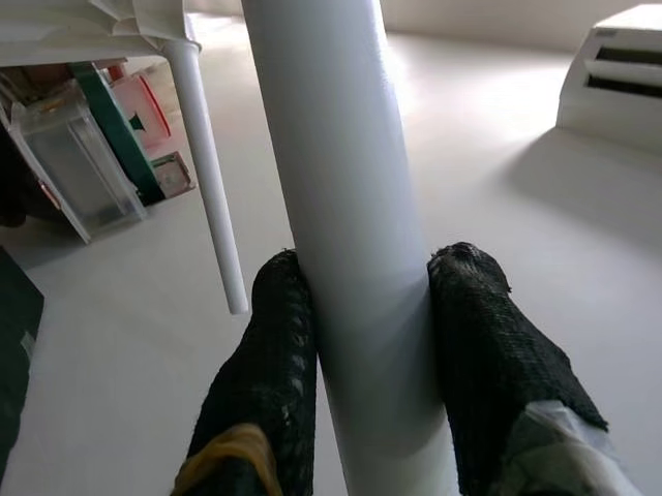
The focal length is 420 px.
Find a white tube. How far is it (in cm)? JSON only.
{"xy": [318, 51], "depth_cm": 6.7}
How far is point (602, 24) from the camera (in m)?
0.76
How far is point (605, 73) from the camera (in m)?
0.77
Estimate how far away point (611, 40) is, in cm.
75.3
